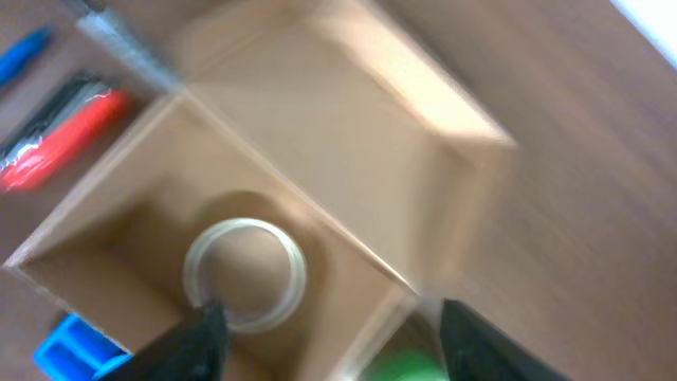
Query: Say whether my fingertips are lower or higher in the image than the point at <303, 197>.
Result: In the image, the fingertips appear lower than the point at <303, 197>.
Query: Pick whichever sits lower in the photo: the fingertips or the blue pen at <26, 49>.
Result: In the photo, the fingertips appear lower than the blue pen at <26, 49>.
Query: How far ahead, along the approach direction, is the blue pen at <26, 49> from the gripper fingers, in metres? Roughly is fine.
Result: Around 0.22 metres to go.
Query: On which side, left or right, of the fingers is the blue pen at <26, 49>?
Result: For the blue pen at <26, 49>, it's left.
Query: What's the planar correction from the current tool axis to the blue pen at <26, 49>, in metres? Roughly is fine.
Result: You'd move 0.25 metres to the left and 0.06 metres up.
